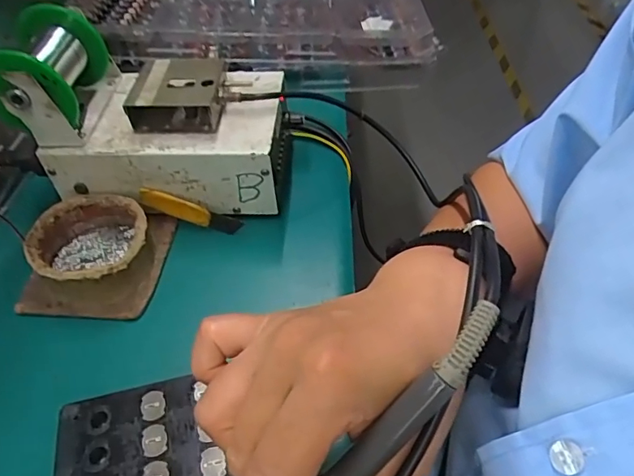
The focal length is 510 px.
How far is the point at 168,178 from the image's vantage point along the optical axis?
394 millimetres

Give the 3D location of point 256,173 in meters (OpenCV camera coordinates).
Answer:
(-0.045, -0.048, 0.384)

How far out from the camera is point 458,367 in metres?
0.184

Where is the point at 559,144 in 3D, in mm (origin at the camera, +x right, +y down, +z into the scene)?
(136, -52, 288)

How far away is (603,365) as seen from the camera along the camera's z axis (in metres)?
0.182

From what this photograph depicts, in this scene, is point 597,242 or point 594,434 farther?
point 597,242

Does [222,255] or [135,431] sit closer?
[135,431]

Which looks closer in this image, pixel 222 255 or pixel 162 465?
pixel 162 465

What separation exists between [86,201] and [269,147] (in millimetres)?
150

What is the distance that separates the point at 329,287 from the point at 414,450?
191mm

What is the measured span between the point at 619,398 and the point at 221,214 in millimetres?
308

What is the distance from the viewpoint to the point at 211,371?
0.752 feet

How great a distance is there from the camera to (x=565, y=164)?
287 mm

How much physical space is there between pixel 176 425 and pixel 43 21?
12.29 inches

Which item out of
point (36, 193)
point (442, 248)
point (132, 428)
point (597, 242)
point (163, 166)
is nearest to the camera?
point (597, 242)

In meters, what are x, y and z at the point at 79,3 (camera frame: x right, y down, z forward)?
(-0.265, -0.262, 0.573)

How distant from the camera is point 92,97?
0.427 meters

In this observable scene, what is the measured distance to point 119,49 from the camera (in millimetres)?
541

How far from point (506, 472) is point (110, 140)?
0.341 m

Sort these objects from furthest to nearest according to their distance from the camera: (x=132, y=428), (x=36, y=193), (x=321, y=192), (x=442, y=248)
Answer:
1. (x=36, y=193)
2. (x=321, y=192)
3. (x=132, y=428)
4. (x=442, y=248)

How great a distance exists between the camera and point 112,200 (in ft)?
1.297

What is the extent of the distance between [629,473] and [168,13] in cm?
59.4

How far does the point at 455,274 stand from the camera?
0.240 m
